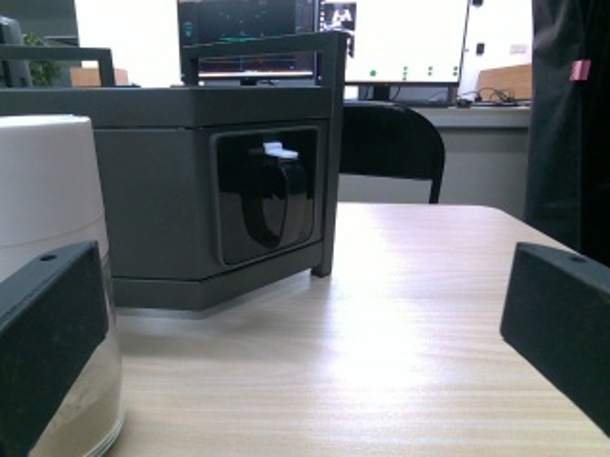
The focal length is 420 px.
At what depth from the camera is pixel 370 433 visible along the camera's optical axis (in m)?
0.180

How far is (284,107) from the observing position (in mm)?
224

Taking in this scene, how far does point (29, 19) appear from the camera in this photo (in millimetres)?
3784

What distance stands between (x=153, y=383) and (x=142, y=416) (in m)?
0.024

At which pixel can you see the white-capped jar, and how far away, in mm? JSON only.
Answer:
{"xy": [4, 219], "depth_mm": 110}

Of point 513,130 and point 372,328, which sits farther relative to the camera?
point 513,130

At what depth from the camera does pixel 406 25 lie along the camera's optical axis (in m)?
1.772

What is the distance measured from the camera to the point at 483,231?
0.500m

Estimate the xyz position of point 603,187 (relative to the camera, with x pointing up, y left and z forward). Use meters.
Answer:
(0.118, -0.853, 1.277)

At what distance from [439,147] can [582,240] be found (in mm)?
679

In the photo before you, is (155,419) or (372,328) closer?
(155,419)

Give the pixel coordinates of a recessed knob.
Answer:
[271,195]

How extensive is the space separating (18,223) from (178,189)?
3.67 inches

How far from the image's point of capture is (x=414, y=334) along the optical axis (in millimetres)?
263

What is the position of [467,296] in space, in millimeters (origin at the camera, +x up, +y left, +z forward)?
(-51, -121, 324)

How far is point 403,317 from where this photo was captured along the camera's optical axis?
0.284m

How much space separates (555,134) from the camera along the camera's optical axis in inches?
51.36

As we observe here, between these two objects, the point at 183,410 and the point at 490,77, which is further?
the point at 490,77

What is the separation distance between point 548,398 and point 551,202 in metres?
1.311
